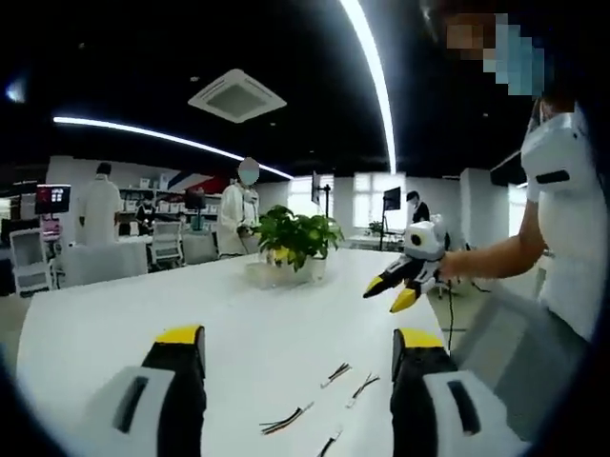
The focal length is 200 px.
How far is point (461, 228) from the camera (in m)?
4.264
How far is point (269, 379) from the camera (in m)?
0.277
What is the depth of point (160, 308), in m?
0.472
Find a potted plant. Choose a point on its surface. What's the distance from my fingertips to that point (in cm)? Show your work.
Where the fingertips would meet: at (298, 314), depth: about 12.4 cm
Potted plant: at (293, 240), depth: about 78.7 cm
Forward = object depth - fingertip depth = 78.7 - 12.4 = 66.3 cm
Right of the fingertips: about -3.6 cm
Down from the fingertips: about -3.5 cm
Distance = sqrt(forward^2 + right^2 + down^2) = sqrt(66.3^2 + (-3.6)^2 + (-3.5)^2) = 66.5 cm
